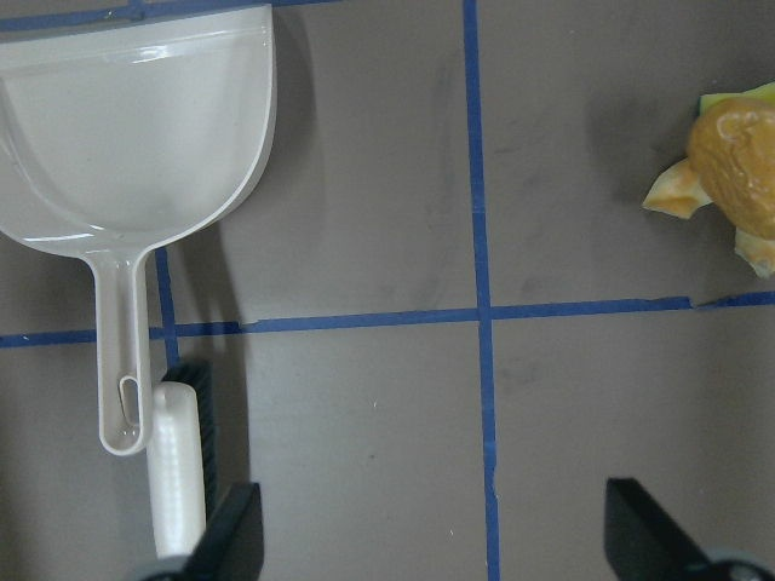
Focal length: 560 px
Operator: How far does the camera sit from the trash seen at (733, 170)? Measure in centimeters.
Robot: It's 34 cm away.
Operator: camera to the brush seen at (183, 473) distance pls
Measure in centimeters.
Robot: The camera is 39 cm from the brush seen at (183, 473).
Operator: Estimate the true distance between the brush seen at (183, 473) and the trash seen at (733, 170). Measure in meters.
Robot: About 0.40 m.
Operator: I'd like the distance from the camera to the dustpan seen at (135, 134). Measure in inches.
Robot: 16 in, roughly.
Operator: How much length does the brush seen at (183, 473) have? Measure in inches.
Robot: Approximately 5 in.
